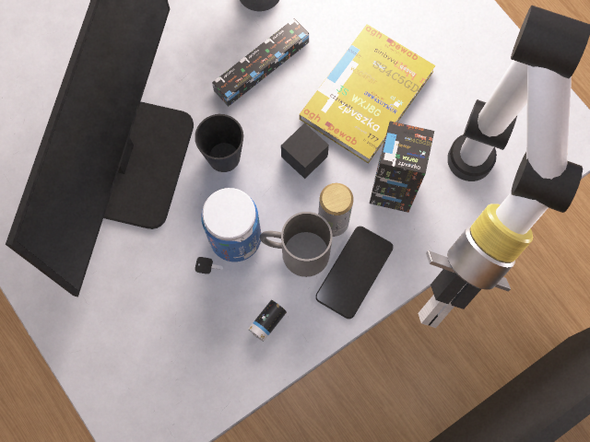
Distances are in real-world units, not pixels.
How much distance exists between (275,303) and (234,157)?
0.249 m

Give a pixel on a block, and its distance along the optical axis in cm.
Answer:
(304, 150), 141.6 cm

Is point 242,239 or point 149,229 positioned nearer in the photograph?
point 242,239

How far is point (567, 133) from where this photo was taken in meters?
0.967

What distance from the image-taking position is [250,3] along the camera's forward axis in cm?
152.7

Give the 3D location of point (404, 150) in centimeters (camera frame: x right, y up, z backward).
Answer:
(16.3, 10.5, -126.2)

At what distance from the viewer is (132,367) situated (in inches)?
54.07

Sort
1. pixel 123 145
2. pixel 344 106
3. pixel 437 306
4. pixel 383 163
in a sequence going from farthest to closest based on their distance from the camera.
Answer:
pixel 344 106 > pixel 123 145 > pixel 383 163 > pixel 437 306

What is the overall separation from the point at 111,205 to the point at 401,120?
526 mm

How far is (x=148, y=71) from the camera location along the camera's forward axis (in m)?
1.423

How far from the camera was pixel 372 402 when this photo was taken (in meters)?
2.218

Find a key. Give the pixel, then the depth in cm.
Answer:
(206,265), 141.7 cm

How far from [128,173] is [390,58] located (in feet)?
1.647

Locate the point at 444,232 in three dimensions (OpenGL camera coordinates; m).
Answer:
(0.254, -0.020, -1.435)

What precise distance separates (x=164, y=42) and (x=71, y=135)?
1.516 ft

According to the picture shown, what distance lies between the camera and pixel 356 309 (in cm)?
139.0

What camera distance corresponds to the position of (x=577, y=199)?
237.1cm

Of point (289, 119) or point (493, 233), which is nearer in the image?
point (493, 233)

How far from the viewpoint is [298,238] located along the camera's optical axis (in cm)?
142.8
